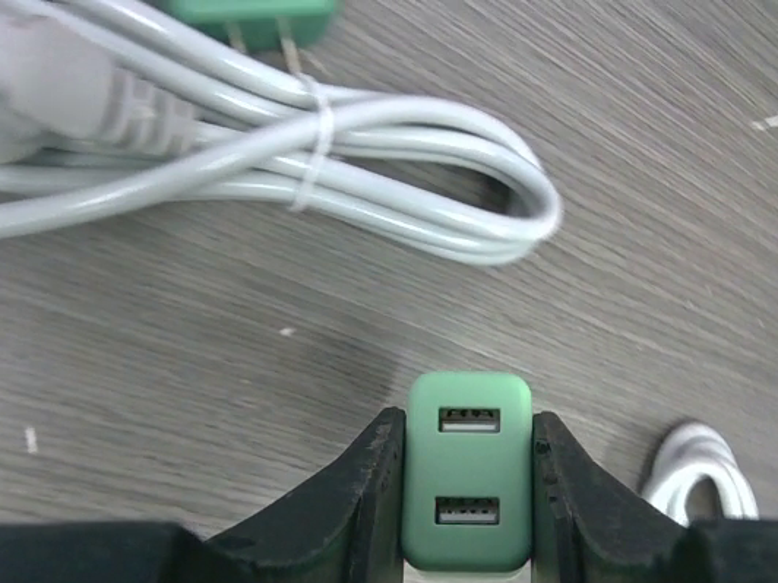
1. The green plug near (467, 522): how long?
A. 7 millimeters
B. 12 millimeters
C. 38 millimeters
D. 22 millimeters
C.
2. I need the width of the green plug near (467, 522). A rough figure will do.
24 millimeters
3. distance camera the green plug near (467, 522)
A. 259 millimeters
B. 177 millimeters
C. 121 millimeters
C.
